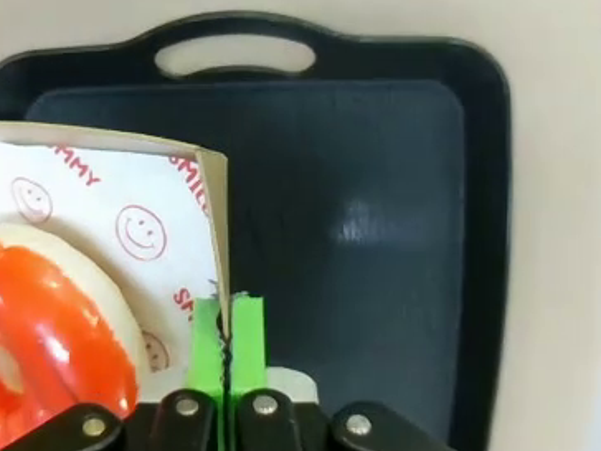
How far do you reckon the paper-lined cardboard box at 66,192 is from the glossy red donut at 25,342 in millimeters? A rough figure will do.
44

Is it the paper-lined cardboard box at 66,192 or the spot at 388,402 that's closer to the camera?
paper-lined cardboard box at 66,192

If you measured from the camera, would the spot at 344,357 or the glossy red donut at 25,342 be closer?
glossy red donut at 25,342

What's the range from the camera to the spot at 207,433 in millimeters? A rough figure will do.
98

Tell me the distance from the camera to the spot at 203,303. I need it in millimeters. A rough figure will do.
140

